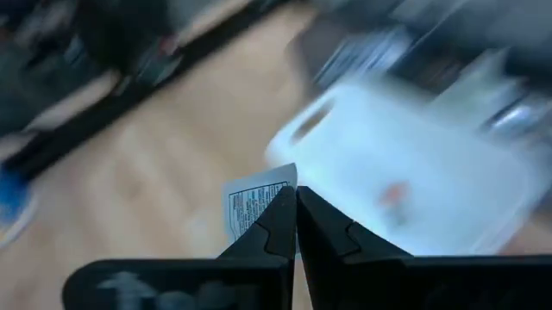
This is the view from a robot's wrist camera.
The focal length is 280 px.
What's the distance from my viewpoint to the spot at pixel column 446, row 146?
about 27.7 centimetres
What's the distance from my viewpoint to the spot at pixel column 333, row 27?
about 44.4 centimetres
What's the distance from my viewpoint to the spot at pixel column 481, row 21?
about 35.8 centimetres
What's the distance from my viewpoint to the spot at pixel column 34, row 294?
about 33.9 centimetres
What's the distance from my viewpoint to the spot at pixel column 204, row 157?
about 41.0 centimetres
